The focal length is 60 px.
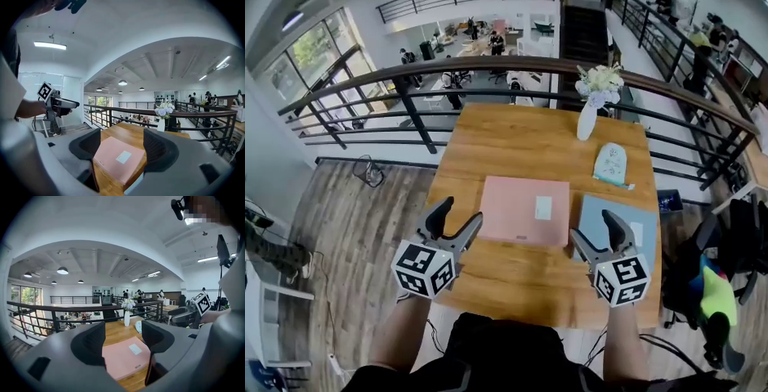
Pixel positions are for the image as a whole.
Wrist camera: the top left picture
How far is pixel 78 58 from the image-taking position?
2.17m

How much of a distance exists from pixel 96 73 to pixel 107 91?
4.62m

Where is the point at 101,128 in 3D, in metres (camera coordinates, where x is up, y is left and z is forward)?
(-0.934, 0.698, 1.786)

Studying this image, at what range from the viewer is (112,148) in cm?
33.1

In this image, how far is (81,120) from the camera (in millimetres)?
2531

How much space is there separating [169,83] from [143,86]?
283.1 cm

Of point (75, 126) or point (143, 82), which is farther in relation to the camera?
point (143, 82)

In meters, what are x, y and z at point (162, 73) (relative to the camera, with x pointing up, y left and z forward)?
(2.497, -3.782, 4.466)

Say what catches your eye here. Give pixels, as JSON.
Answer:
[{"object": "pink box", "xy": [118, 158]}]

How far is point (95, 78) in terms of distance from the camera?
2.19 m

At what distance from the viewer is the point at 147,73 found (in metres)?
4.77

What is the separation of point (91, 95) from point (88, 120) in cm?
406.0

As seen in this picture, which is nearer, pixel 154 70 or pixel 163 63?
pixel 163 63

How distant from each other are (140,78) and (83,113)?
567.7 centimetres

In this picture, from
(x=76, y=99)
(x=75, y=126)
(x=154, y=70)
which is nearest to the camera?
(x=75, y=126)

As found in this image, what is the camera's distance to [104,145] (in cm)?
35.7

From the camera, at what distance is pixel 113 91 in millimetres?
6723

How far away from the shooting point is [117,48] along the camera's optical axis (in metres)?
1.17
